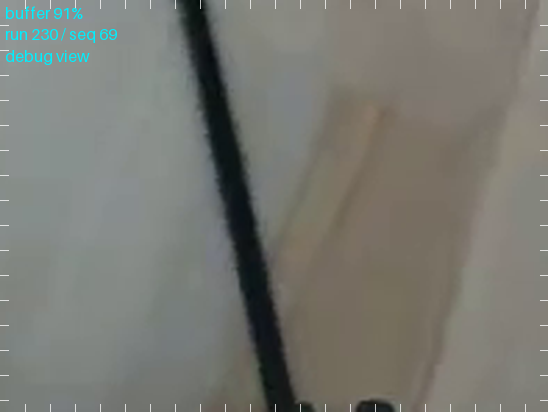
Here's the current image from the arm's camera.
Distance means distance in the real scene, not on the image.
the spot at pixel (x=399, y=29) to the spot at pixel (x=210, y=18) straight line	2.8 cm
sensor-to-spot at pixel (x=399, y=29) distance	13.0 cm
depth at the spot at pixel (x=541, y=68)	13.8 cm
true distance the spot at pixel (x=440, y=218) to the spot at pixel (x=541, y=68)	3.0 cm
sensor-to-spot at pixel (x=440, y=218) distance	12.6 cm
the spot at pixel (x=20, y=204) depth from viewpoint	10.6 cm
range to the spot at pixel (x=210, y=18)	11.9 cm
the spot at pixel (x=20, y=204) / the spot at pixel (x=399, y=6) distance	6.0 cm
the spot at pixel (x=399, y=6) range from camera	13.1 cm
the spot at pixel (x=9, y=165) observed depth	10.6 cm
